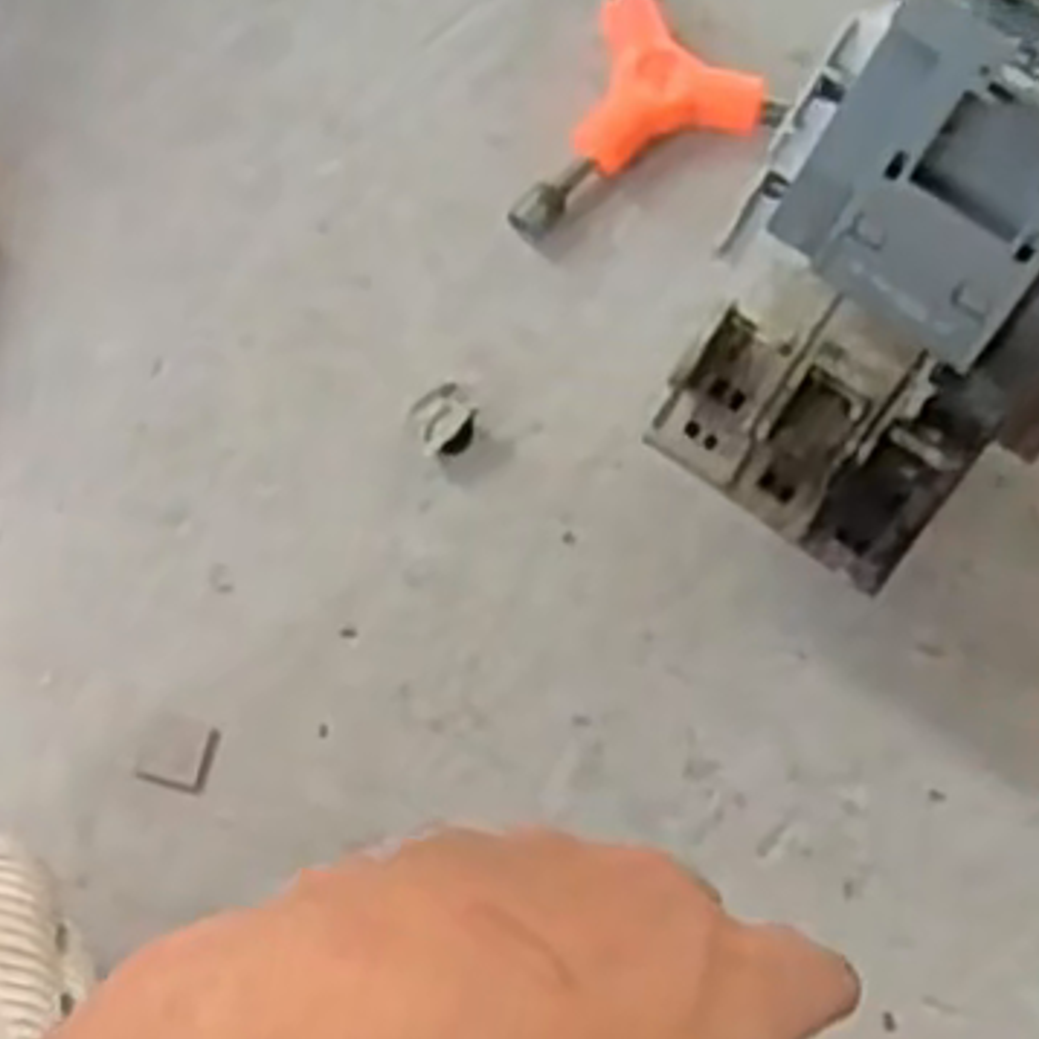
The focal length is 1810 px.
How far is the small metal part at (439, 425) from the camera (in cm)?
51.6
